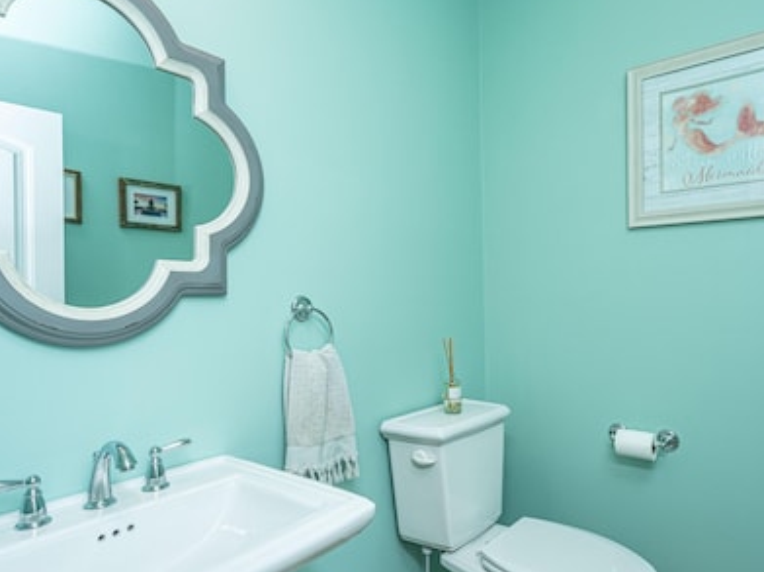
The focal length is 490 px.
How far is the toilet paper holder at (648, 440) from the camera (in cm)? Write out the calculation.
Edge pixels: (608, 435), (680, 444)
Physical size ≈ 23.3 cm
Apparent size = √((680 - 608)² + (444 - 435)²) = 73 px
Depth = focal length × physical size / apparent size = 490 × 23.3 / 73 = 156.4 cm
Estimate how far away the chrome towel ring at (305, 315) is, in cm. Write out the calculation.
Edge pixels: (304, 295), (287, 352)
Physical size ≈ 16.0 cm
Apparent size = √((304 - 287)² + (352 - 295)²) = 59 px
Depth = focal length × physical size / apparent size = 490 × 16.0 / 59 = 132.9 cm
